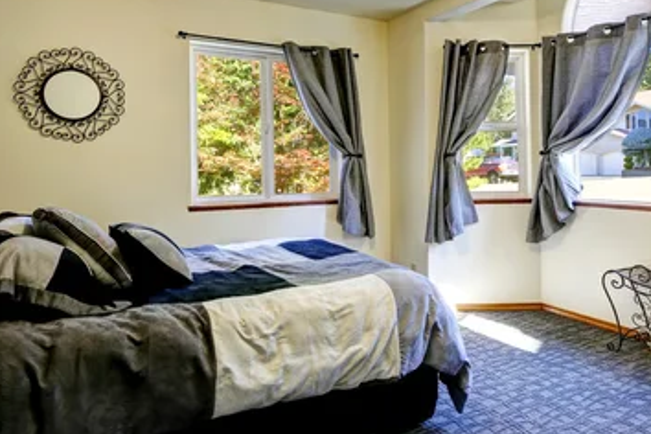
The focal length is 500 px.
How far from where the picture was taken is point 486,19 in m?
3.96

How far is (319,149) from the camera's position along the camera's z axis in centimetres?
441

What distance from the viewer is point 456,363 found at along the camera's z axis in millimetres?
2326

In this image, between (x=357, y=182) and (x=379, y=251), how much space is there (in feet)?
2.35

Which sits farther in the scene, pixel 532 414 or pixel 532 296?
pixel 532 296

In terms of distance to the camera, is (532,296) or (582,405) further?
(532,296)

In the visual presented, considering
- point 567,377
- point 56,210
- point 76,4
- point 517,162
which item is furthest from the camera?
point 517,162

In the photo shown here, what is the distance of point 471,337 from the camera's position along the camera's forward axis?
11.7 ft

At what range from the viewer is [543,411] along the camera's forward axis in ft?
8.20

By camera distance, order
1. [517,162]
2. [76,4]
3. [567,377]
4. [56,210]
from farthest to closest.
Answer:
[517,162]
[76,4]
[567,377]
[56,210]

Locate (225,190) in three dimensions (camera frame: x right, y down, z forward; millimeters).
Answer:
(-778, -231, 4123)

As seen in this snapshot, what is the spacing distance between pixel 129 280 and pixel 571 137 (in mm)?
3114

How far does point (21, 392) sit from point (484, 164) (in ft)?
11.5

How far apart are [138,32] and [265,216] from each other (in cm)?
165

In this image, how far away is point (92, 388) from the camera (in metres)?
1.82

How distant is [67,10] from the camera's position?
344 centimetres

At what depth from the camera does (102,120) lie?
3.60 meters

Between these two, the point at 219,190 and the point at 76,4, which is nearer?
the point at 76,4

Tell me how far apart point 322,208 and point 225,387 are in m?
2.57

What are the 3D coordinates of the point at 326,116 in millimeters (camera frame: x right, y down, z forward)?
(21, -859, 4206)

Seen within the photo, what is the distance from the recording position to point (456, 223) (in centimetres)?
397

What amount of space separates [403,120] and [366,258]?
2.01 metres

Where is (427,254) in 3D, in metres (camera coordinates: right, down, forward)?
(0.86, 0.30, 4.15)
